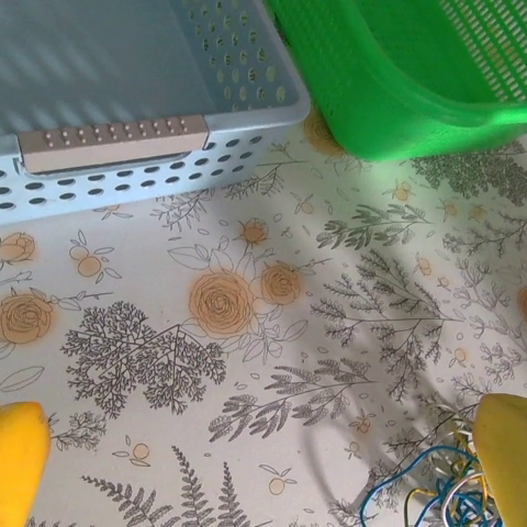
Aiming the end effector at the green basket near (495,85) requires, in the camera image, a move up.
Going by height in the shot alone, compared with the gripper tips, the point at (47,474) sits lower.
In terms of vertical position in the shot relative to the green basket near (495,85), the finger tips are further down.
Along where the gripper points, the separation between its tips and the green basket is 37.7 cm.
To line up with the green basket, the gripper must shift right.
